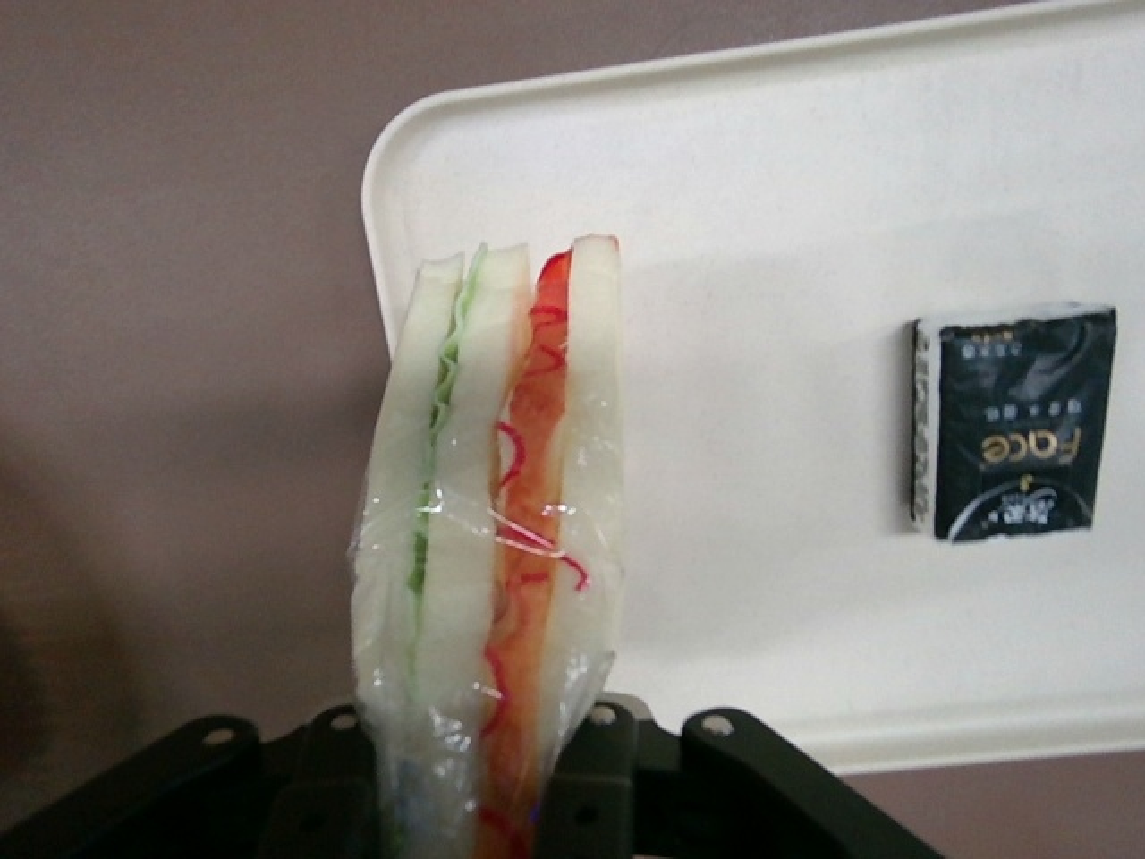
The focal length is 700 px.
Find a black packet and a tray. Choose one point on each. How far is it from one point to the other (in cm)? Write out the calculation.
Black packet: at (1011, 389), depth ≈ 21.9 cm
Tray: at (809, 195), depth ≈ 23.2 cm
Offset across the image ≈ 8.9 cm
Depth offset = 23.2 − 21.9 = 1.3 cm
Distance = √(offset across the image² + depth offset²) = √(8.9² + 1.3²) = 9.0 cm
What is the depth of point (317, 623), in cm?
28.1
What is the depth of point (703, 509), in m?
0.261
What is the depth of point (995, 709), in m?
0.280
